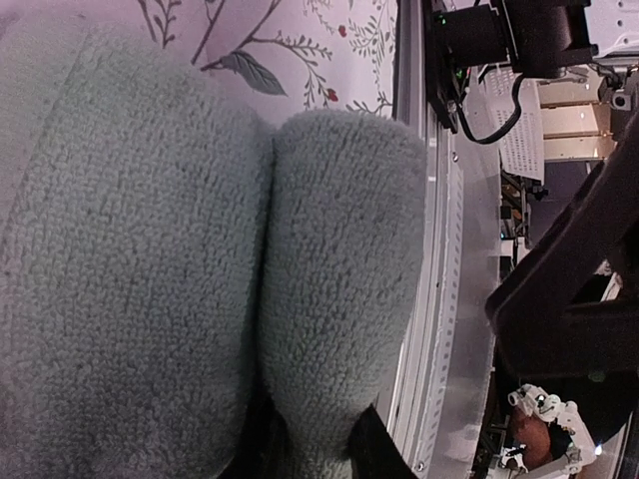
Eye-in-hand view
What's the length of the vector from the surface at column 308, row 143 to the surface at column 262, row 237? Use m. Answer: 0.025 metres
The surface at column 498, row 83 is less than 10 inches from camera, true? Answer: No
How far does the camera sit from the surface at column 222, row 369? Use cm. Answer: 7.8 centimetres
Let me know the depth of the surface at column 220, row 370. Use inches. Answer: 3.1 inches
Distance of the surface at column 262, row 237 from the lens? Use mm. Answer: 81 millimetres
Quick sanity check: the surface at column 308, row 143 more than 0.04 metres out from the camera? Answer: Yes
